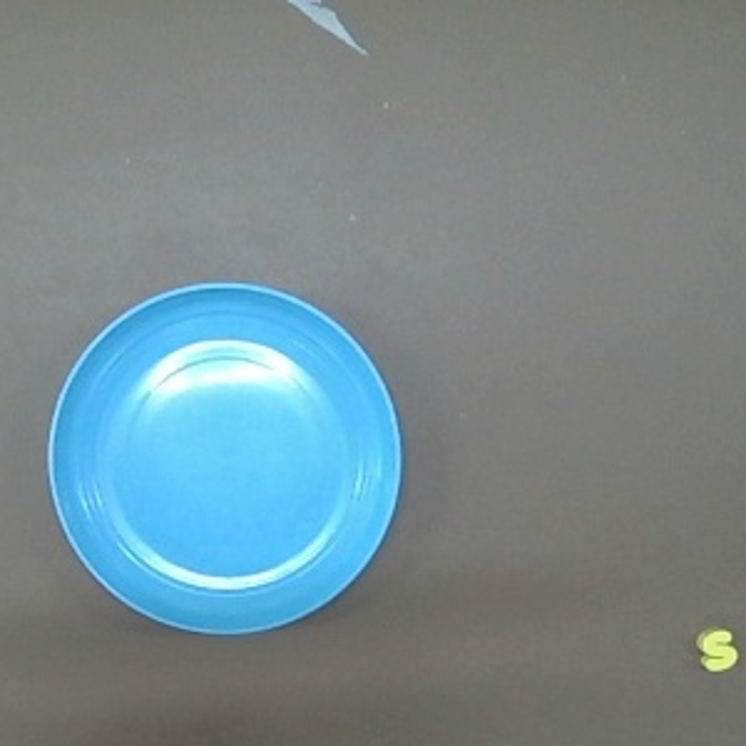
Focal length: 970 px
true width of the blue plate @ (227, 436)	0.197 m
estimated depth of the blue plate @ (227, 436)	0.555 m
